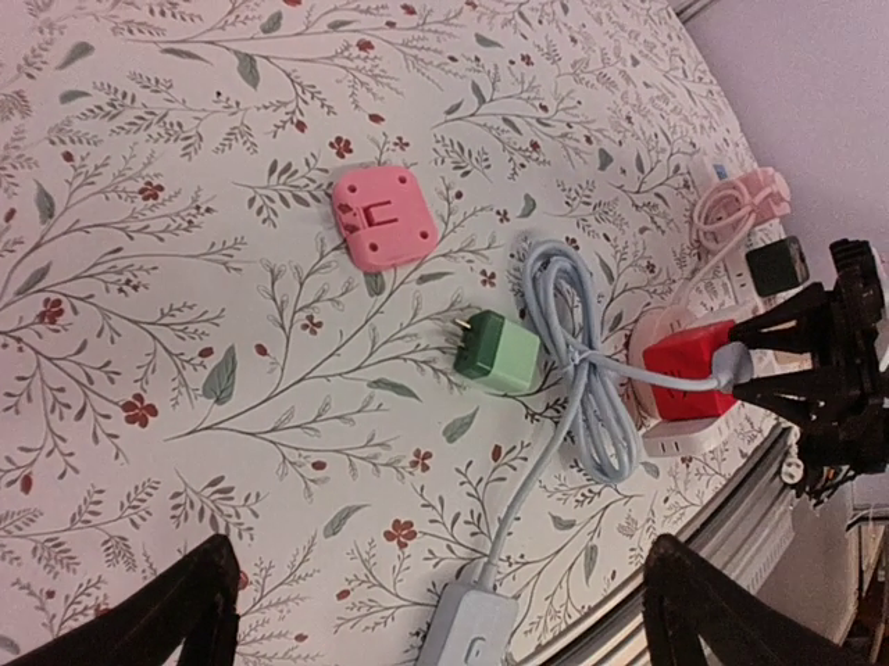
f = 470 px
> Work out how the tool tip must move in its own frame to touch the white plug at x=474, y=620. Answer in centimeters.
Travel 1.9 centimeters to the right, 17.1 centimeters down and 8.4 centimeters forward.
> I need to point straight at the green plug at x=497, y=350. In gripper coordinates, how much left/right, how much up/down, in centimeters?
The alignment correction needed for the green plug at x=497, y=350 in the gripper's frame is 3.4 centimeters to the right and 4.7 centimeters down.
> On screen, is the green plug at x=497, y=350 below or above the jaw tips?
The green plug at x=497, y=350 appears above the jaw tips in the image.
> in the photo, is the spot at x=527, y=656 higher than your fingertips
No.
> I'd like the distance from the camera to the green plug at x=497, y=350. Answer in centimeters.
28.8 centimeters or so.
